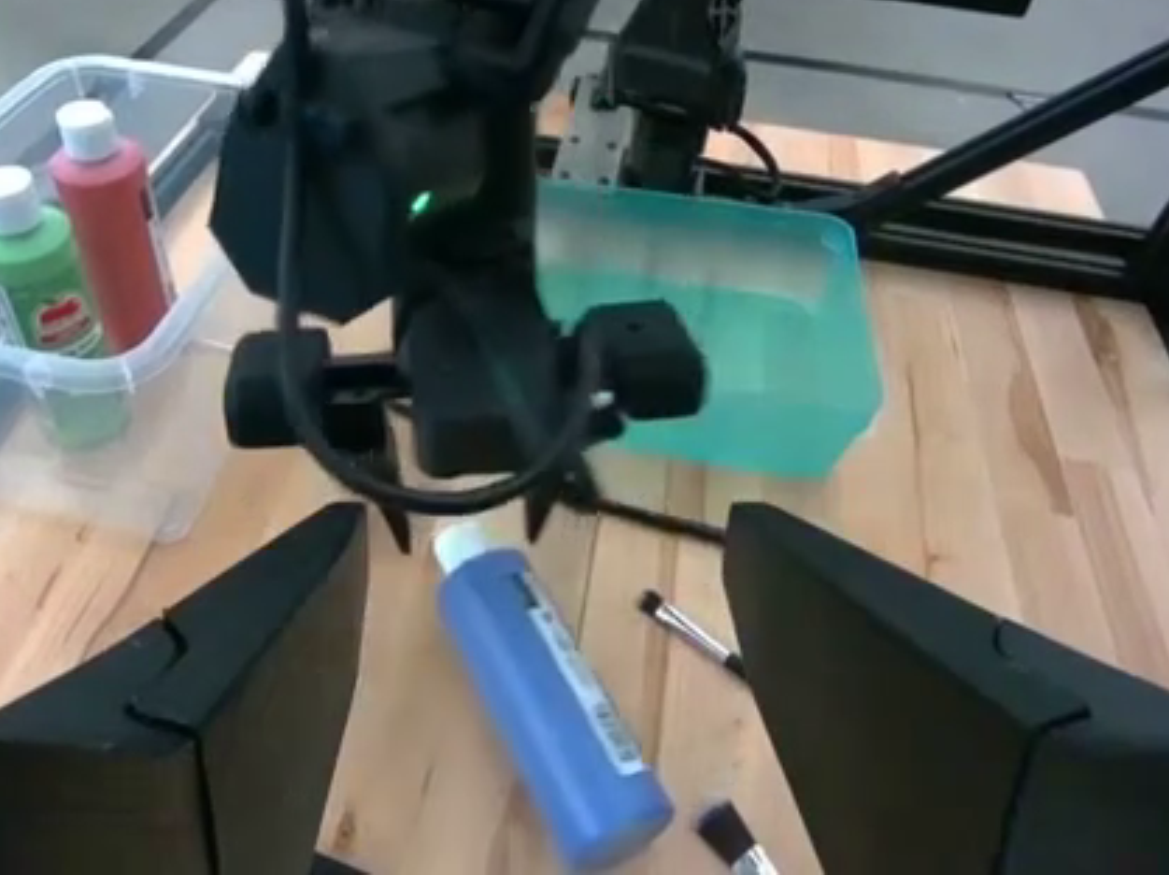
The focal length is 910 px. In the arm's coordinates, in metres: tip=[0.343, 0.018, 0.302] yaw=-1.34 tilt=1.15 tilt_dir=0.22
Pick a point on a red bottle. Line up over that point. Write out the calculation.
Red bottle: at (113, 214)
Where the gripper would land: below the image
Error right in the image ≈ -0.193 m
Error up in the image ≈ 0.335 m
Image right, in the arm's axes = (cos(yaw), sin(yaw)) = (cos(-1.34), sin(-1.34)) = (0.229, -0.973)
Image up, in the arm's axes = (-sin(yaw), cos(yaw)) = (0.973, 0.229)
Move = error right × image right + error up × image up = -0.193 × (0.229, -0.973) + 0.335 × (0.973, 0.229) = (0.282, 0.265) m
New position = tip + move = (0.343, 0.018) + (0.282, 0.265) = (0.625, 0.283) m
Distance to move = √(0.282² + 0.265²) = 0.387 m
Lined up to begin with (within 0.02 m)? 0.387 ≥ 0.02, so no
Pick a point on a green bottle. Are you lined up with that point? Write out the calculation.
Green bottle: at (35, 265)
Where the gripper would land: below the image
Error right in the image ≈ -0.217 m
Error up in the image ≈ 0.286 m
Image right, in the arm's axes = (cos(yaw), sin(yaw)) = (cos(-1.34), sin(-1.34)) = (0.229, -0.973)
Image up, in the arm's axes = (-sin(yaw), cos(yaw)) = (0.973, 0.229)
Move = error right × image right + error up × image up = -0.217 × (0.229, -0.973) + 0.286 × (0.973, 0.229) = (0.229, 0.277) m
New position = tip + move = (0.343, 0.018) + (0.229, 0.277) = (0.572, 0.295) m
Distance to move = √(0.229² + 0.277²) = 0.359 m
Lined up (within 0.02 m)? 0.359 ≥ 0.02, so no
